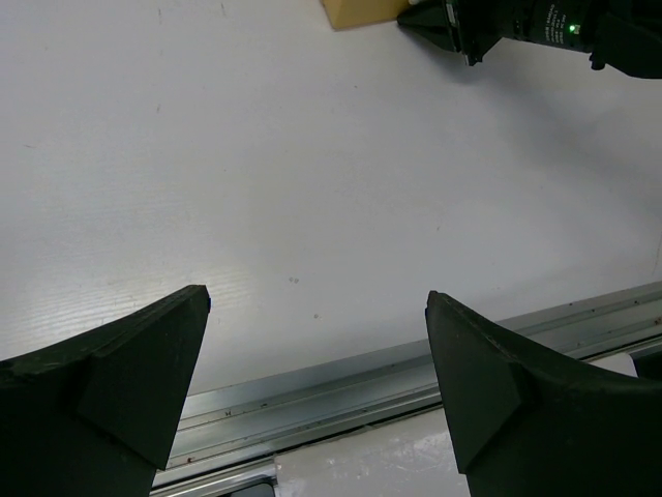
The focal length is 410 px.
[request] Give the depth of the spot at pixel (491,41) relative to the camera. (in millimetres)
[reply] 413 millimetres from the camera.
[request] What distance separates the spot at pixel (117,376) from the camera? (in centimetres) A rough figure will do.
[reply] It's about 9 centimetres away.
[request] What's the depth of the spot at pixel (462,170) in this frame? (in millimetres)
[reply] The depth is 451 millimetres.
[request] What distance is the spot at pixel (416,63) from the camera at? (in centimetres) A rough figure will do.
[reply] The spot at pixel (416,63) sits about 46 centimetres away.
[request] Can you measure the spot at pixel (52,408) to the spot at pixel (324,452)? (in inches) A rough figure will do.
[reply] That's roughly 13 inches.
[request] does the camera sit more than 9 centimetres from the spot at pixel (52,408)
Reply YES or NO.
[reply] NO.
